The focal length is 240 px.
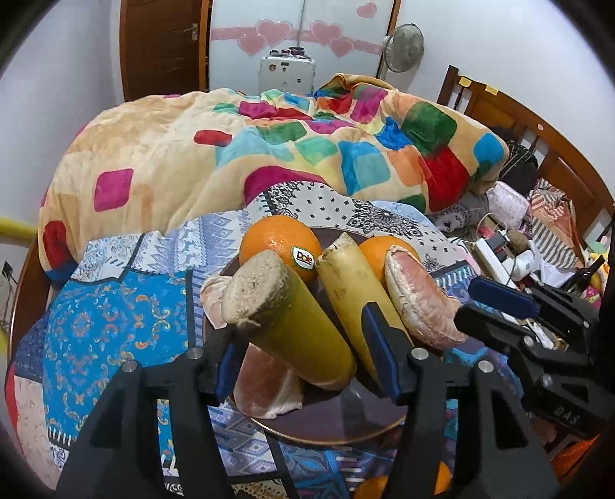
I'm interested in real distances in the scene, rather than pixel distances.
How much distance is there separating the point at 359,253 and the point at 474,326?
0.293ft

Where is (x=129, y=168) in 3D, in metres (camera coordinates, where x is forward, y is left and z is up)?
(0.329, 0.335, 0.148)

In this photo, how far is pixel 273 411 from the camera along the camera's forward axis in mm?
117

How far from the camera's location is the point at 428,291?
0.15 meters

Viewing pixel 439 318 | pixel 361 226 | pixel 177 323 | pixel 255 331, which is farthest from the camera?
pixel 361 226

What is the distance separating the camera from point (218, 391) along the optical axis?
61mm

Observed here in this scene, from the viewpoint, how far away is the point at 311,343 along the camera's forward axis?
104 mm

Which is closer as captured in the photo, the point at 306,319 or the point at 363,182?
the point at 306,319

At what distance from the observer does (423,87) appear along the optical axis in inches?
50.64

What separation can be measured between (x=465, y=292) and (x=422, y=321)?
0.416 ft

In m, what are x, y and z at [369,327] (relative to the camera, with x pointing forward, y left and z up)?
(0.098, -0.027, -0.036)

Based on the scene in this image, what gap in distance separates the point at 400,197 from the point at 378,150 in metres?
0.13

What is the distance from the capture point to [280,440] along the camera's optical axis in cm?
12.0

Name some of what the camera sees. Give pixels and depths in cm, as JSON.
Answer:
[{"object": "plate", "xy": [345, 425], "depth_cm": 12.0}]

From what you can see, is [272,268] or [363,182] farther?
[363,182]

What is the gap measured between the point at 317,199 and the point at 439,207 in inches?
13.30

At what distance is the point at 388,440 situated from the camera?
4.78 inches

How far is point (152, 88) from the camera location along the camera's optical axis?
1524 mm
